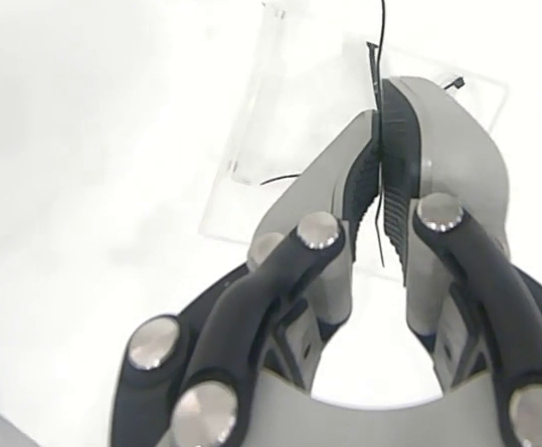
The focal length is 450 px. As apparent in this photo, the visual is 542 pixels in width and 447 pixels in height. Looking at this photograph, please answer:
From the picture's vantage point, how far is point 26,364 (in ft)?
0.947

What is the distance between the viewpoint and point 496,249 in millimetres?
77

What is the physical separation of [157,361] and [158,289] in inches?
7.18

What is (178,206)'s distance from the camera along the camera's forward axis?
0.233 metres

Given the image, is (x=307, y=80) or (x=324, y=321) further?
(x=307, y=80)

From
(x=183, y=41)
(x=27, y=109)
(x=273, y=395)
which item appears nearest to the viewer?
(x=273, y=395)

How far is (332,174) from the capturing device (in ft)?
0.335

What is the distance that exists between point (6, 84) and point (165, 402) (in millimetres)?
182

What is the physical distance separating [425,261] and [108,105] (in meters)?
0.170

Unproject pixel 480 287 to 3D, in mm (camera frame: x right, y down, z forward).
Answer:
(34, 11, 73)

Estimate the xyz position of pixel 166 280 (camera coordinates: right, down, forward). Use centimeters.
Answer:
(-4.8, 2.4, 25.6)

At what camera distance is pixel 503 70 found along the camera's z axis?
0.582 ft

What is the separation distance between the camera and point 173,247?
0.245 meters

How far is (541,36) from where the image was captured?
0.166 m

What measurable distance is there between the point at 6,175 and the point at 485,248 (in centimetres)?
21.8

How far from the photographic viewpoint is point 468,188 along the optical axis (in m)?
0.090

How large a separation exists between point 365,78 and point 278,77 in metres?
0.039

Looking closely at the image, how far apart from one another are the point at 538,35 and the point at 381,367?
200mm

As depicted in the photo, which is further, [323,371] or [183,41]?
[323,371]

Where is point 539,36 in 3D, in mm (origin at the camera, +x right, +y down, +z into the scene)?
(119, -81, 167)

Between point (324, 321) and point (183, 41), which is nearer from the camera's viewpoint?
point (324, 321)

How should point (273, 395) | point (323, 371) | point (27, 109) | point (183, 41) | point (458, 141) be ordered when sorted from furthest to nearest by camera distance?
point (323, 371) > point (27, 109) > point (183, 41) > point (458, 141) > point (273, 395)

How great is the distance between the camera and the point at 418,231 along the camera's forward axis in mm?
83
